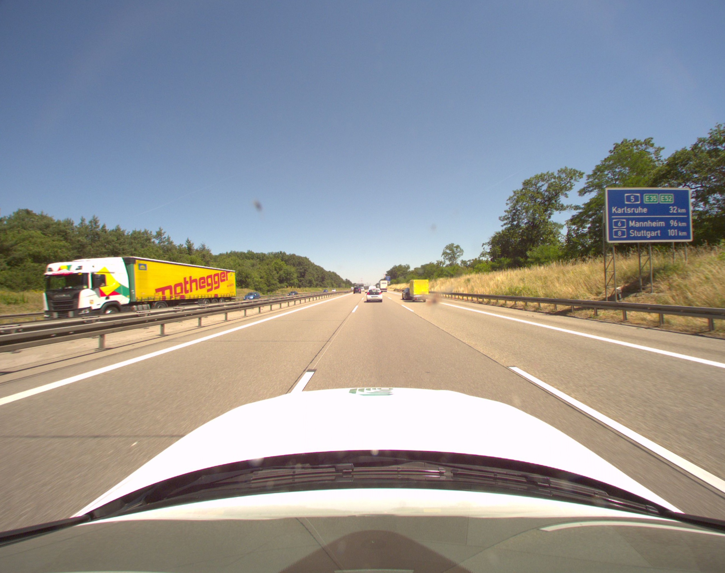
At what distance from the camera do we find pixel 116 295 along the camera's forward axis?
1637 cm

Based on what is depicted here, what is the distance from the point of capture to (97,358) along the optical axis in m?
6.20

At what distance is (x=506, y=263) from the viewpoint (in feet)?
171

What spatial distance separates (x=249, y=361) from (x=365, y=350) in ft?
8.55

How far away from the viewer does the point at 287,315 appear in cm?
1539

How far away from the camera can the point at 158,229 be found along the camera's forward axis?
64.3 meters

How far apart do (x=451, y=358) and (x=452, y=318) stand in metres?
7.41

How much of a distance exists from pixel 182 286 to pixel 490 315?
23.1m

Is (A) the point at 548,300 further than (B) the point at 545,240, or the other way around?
(B) the point at 545,240

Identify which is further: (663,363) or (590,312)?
(590,312)

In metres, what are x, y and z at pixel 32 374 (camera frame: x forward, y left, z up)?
(5.03, 6.21, -1.64)

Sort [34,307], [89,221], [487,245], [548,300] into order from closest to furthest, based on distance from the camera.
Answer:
1. [548,300]
2. [34,307]
3. [89,221]
4. [487,245]

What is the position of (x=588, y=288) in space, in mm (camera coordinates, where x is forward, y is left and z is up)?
(15979, -12993, -193)

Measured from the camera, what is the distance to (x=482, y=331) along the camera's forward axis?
917 cm

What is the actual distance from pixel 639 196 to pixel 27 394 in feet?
67.7

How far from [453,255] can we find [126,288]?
70304 mm

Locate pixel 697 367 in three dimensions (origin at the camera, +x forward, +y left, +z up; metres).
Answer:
(4.97, -6.04, -1.49)

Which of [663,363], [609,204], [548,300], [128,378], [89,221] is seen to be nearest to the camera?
[128,378]

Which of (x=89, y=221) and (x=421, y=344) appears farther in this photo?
(x=89, y=221)

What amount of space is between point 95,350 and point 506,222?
54.0 metres

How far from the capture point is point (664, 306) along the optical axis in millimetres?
9145

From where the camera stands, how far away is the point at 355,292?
69.1 m

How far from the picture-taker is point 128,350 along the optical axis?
6.98m
